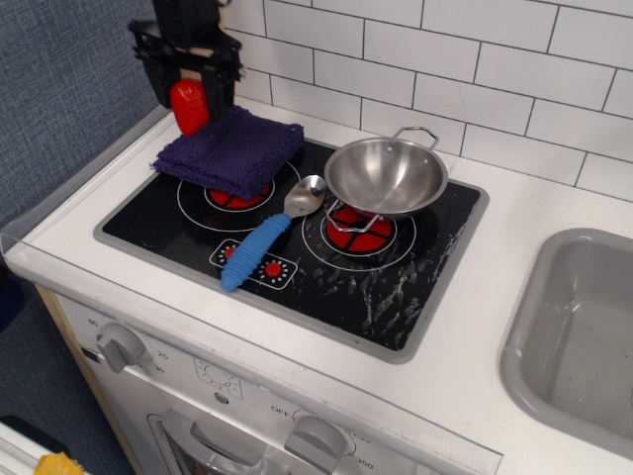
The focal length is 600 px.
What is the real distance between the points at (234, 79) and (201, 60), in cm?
3.2
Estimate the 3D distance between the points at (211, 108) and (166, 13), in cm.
7.8
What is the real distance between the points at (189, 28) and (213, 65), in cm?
3.2
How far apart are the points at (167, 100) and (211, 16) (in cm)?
8.2
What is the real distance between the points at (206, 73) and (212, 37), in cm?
2.8
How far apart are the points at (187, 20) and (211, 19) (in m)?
0.031
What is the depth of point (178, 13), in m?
0.441
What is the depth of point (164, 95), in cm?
50.4
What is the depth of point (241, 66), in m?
0.464
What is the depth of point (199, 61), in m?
0.472
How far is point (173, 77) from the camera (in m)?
0.509
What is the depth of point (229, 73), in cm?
46.5
